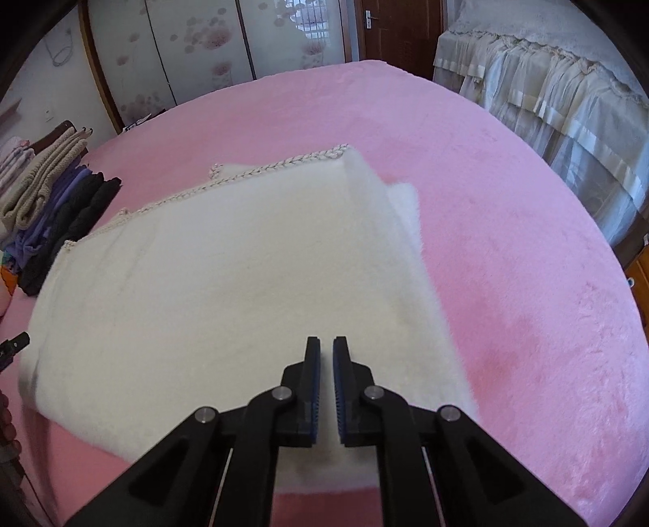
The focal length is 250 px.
I need to know which of the spot at pixel (353, 75) and the spot at pixel (240, 348) is farther from the camera. Answer in a sentence. Answer: The farther one is the spot at pixel (353, 75).
what depth is the spot at pixel (164, 303) at
Tell me briefly. Answer: About 16.9 centimetres.
Need depth of the spot at pixel (148, 369) from the camera. Tell me briefly. Answer: Approximately 14.0 centimetres.
